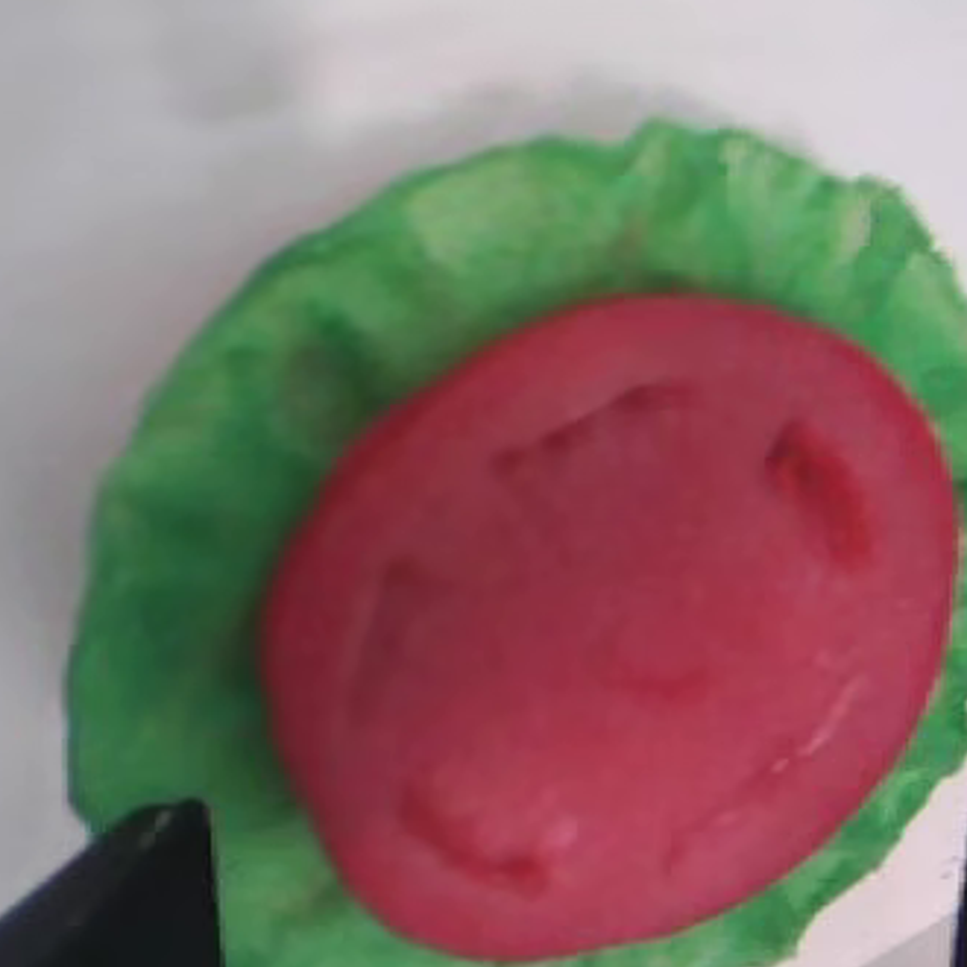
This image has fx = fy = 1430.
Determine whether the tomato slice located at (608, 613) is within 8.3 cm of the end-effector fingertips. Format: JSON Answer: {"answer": true}
